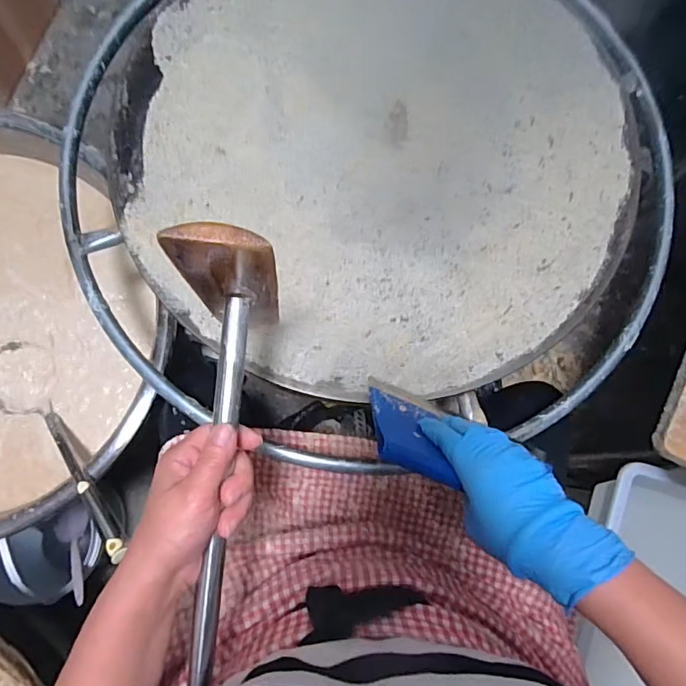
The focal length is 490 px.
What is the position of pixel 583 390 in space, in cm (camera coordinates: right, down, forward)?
(26.6, 5.7, 55.3)

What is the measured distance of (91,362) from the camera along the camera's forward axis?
27.55 inches

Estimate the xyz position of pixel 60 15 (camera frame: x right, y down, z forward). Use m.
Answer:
(-0.658, -0.747, 1.204)

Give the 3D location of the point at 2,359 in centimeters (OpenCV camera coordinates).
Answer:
(-49.0, 2.8, 69.4)

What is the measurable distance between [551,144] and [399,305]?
259 mm

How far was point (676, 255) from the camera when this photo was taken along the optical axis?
44.07 inches

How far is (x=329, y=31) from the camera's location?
603 mm

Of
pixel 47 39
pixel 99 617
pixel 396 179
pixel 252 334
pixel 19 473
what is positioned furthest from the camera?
pixel 47 39

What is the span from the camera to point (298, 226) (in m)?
0.538

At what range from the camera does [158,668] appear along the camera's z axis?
12.24 inches

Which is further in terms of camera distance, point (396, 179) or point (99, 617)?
point (396, 179)

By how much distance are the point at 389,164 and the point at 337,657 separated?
0.477 m

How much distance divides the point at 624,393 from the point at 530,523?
1.004m

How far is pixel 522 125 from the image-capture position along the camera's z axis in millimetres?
586

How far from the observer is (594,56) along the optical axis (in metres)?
0.620

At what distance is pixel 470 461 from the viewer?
14.49 inches

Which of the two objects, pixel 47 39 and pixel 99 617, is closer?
pixel 99 617

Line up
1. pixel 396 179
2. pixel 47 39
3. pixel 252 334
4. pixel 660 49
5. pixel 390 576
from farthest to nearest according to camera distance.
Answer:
pixel 47 39 → pixel 660 49 → pixel 396 179 → pixel 252 334 → pixel 390 576

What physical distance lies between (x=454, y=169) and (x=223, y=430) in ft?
1.306

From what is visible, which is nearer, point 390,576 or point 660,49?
point 390,576

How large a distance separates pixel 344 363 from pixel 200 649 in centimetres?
28.1

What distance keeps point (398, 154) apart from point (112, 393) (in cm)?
49.3

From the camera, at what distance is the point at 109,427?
0.675m
